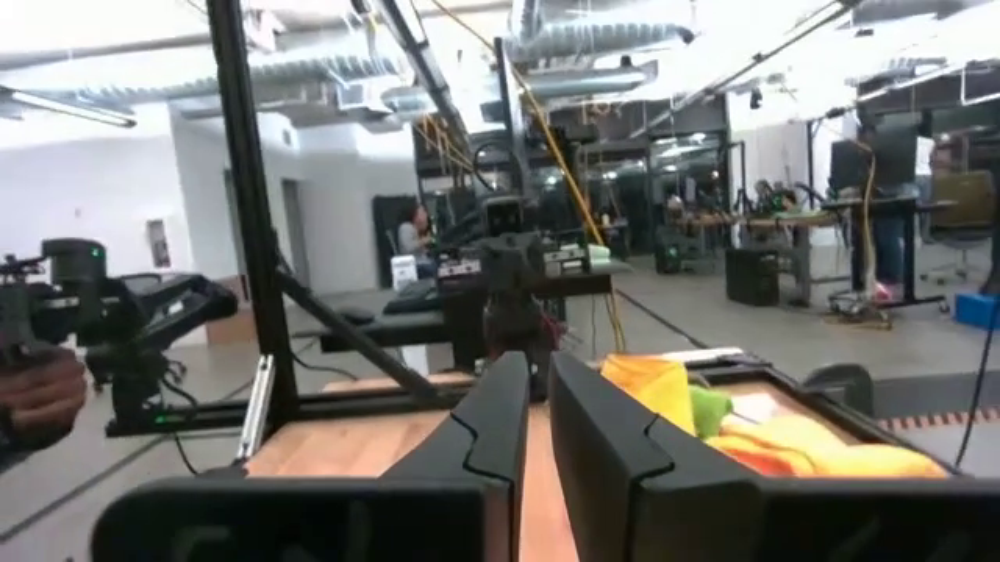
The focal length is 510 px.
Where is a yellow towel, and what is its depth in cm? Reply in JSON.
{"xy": [650, 377], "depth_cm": 40.0}
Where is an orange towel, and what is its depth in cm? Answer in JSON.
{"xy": [786, 447], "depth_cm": 28.7}
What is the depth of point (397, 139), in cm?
585.5
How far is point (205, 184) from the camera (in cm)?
528.5
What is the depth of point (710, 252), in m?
5.781
